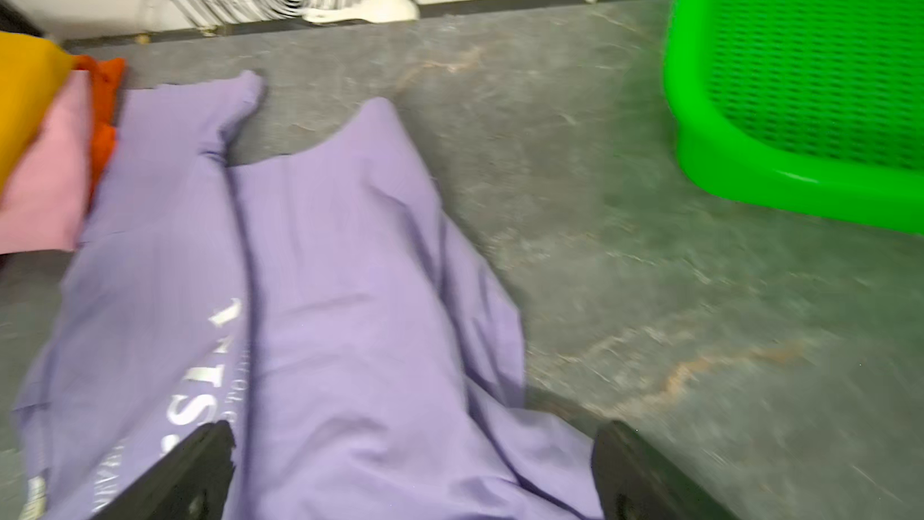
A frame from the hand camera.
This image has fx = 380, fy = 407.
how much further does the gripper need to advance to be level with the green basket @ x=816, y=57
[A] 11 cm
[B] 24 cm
[B] 24 cm
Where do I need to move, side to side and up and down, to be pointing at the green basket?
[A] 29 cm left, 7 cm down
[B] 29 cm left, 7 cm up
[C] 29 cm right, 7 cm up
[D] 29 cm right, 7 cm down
[C] 29 cm right, 7 cm up
